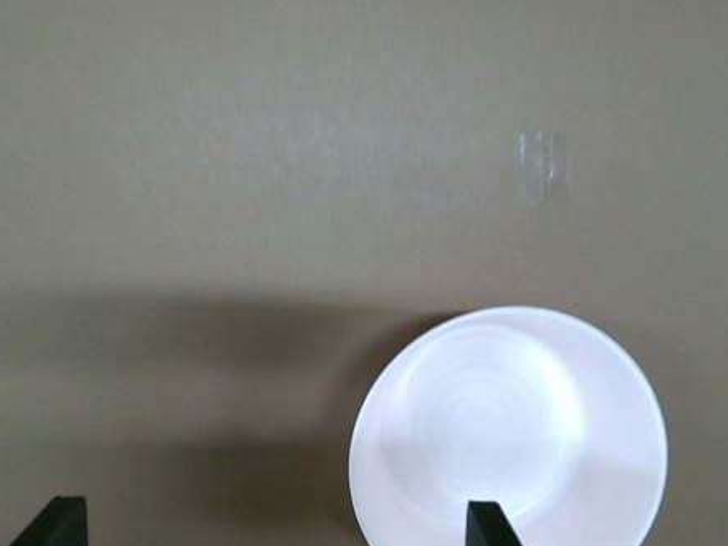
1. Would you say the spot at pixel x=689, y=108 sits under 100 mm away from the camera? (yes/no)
no
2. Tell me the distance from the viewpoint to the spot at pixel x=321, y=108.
261 mm
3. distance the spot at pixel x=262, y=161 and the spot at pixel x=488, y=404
140 mm
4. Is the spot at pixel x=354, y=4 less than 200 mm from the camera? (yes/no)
no
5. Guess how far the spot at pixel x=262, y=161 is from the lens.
261 mm
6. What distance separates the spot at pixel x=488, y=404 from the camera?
278 mm
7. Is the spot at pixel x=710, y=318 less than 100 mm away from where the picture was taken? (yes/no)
no
